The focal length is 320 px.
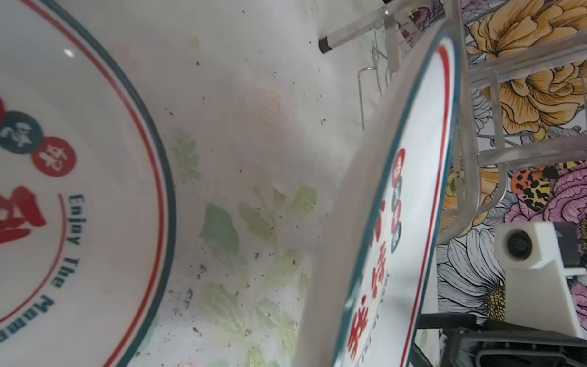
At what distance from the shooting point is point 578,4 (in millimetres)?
623

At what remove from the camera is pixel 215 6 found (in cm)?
27.2

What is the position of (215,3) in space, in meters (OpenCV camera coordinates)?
(-0.063, -0.135, 0.273)

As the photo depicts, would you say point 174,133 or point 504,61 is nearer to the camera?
point 174,133

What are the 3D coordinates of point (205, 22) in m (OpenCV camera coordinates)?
(-0.068, -0.116, 0.261)

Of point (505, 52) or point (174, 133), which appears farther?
point (505, 52)

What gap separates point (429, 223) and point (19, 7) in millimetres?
224

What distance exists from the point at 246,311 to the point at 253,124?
148 millimetres

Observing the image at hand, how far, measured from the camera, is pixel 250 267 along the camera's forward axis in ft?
0.86

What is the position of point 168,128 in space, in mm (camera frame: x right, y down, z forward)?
(-84, -34, 221)

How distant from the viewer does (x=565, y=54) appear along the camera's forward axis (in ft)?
2.31

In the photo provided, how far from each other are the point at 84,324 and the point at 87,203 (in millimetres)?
57

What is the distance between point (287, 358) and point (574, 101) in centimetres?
78.5

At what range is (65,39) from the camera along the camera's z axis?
6.14 inches

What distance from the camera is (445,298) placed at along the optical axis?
74.6 centimetres

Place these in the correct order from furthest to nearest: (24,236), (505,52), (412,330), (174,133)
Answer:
(505,52)
(174,133)
(412,330)
(24,236)

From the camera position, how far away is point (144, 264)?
176 millimetres

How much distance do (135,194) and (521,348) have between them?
236 millimetres

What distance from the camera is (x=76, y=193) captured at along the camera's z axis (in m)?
0.16

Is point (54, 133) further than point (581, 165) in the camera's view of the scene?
No

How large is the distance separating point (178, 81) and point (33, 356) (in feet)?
0.57

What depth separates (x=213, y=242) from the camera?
0.24 meters

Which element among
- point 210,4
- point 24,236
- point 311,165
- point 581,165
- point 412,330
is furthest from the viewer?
point 581,165
